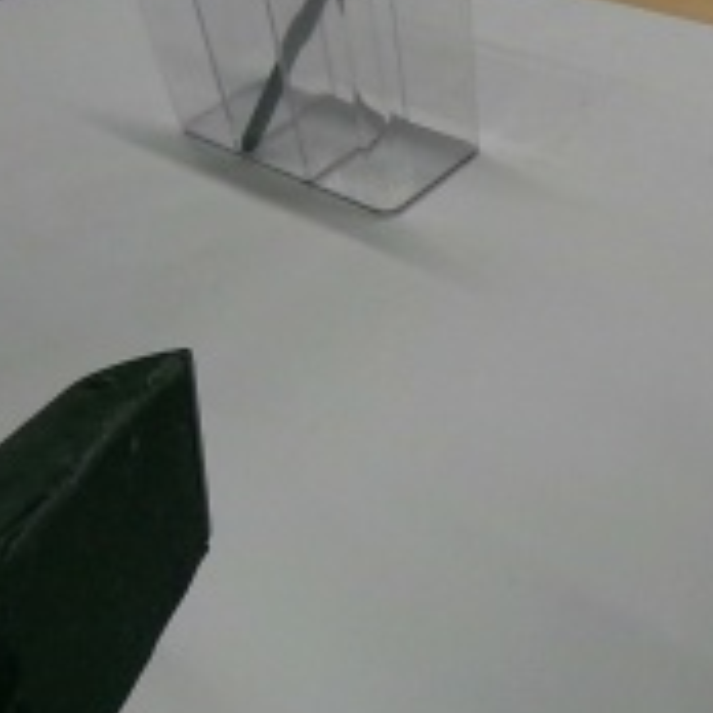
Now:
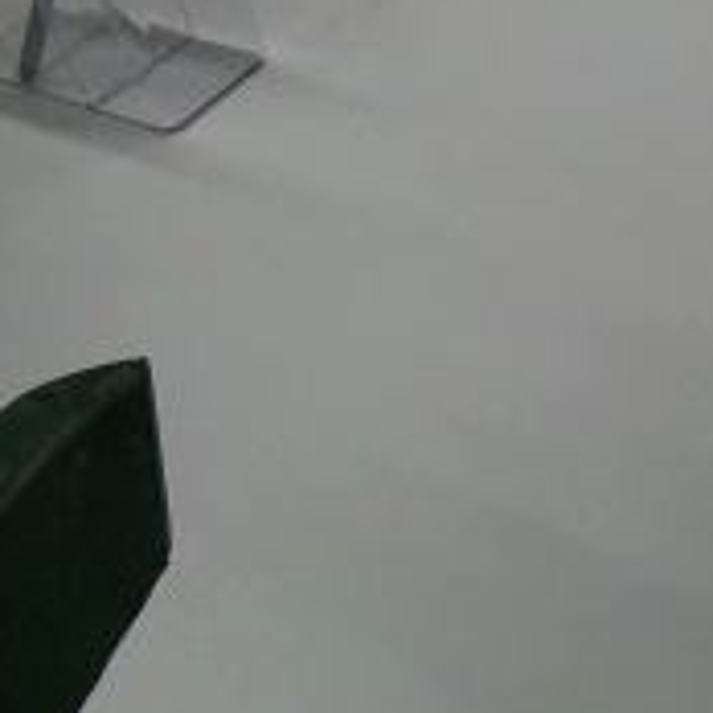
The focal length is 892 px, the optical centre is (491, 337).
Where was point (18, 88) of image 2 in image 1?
[239, 157]
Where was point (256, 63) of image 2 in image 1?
[471, 153]
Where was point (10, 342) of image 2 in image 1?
[233, 412]
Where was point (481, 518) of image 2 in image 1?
out of view
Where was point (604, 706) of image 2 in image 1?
out of view
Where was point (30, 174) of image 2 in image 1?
[248, 242]
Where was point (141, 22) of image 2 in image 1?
[379, 109]
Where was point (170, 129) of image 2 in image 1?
[388, 211]
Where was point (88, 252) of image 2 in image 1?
[307, 327]
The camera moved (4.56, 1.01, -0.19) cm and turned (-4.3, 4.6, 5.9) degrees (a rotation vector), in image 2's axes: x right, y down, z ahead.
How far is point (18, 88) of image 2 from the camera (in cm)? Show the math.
Same point in image 1: (239, 157)
Lens distortion: small
Without the rotation = (239, 157) rotated by (4.3, -4.6, -5.9) degrees = (133, 112)
Shift in x = 133 - 18 = 115 px
Pixels from centre = 133 - 491 = -358 px
Depth = (focal length × move right - pixels from centre × move ahead) / shift = (892 × 4.56 - (-358) × (-0.19)) / 115 = (4067.52 - 68.02) / 115 = 3999.5 / 115 = 34.8 cm
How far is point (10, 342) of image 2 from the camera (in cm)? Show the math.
Same point in image 1: (233, 412)
Lens distortion: small
Without the rotation = (233, 412) rotated by (4.3, -4.6, -5.9) degrees = (161, 376)
Shift in x = 161 - 10 = 151 px
Pixels from centre = 161 - 491 = -330 px
Depth = (focal length × move right - pixels from centre × move ahead) / shift = (892 × 4.56 - (-330) × (-0.19)) / 151 = (4067.52 - 62.7) / 151 = 4004.82 / 151 = 26.5 cm
